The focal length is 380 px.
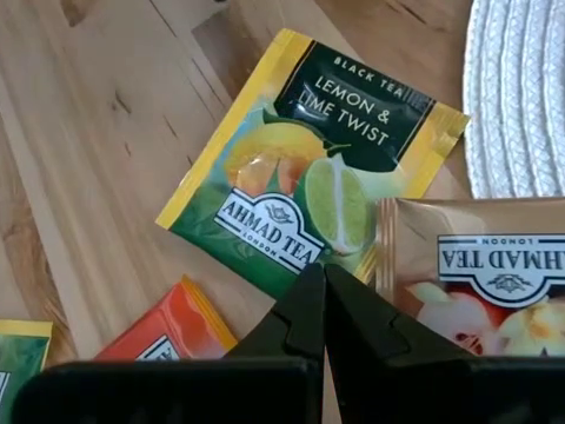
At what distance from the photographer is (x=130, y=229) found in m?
0.133

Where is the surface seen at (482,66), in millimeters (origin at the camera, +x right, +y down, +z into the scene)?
(60, -44, 112)

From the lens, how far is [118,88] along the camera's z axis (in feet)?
0.496

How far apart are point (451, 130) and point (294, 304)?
0.072 metres

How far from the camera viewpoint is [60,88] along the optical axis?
0.524 ft

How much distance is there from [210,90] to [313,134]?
4.6 centimetres

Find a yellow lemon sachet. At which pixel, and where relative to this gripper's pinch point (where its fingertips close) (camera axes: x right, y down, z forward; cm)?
[308, 164], offset (-0.5, -3.4, 0.9)

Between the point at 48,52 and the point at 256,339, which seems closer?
the point at 256,339

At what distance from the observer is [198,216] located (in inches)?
4.87

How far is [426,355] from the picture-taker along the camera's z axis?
0.188 feet

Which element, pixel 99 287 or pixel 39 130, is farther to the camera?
pixel 39 130

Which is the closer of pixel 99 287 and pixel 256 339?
pixel 256 339

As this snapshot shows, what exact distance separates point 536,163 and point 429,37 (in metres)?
0.053

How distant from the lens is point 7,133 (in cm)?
16.1

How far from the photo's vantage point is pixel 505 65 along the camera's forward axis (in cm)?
11.1

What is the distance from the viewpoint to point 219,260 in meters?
0.118

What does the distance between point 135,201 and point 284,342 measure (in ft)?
0.306

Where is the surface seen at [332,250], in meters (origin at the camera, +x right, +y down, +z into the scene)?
(0.015, 0.011, 0.110)
